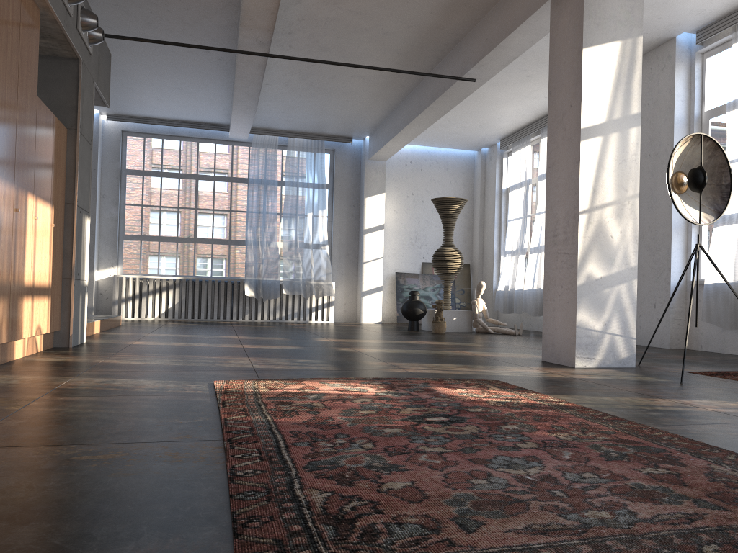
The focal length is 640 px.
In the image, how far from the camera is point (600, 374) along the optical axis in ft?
15.9

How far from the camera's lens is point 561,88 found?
5.70 metres

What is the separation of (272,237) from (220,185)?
1521 millimetres

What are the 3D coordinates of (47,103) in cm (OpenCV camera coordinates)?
(-324, -174, 593)

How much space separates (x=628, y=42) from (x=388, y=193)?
892cm

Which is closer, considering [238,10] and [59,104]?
[59,104]

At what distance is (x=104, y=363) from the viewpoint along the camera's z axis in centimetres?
472

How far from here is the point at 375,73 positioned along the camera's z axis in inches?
383

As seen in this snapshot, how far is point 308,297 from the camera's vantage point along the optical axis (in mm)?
12593

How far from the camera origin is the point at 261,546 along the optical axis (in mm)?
1338

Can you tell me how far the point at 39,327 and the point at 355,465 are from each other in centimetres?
431

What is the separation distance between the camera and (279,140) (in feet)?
44.3

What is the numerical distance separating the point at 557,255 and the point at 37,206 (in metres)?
4.35

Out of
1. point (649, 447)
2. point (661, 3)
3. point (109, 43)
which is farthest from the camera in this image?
point (109, 43)

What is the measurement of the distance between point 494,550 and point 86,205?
20.5ft

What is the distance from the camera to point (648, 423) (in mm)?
2900

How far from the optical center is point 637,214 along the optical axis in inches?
217

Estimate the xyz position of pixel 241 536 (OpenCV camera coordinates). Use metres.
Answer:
(-0.34, 0.54, 1.40)

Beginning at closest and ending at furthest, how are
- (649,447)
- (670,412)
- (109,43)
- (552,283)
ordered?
(649,447)
(670,412)
(552,283)
(109,43)

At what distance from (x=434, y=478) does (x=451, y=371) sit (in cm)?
296

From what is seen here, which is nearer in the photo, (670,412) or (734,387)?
(670,412)

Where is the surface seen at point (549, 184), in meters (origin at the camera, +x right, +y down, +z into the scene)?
(1.41, -0.97, 5.86)
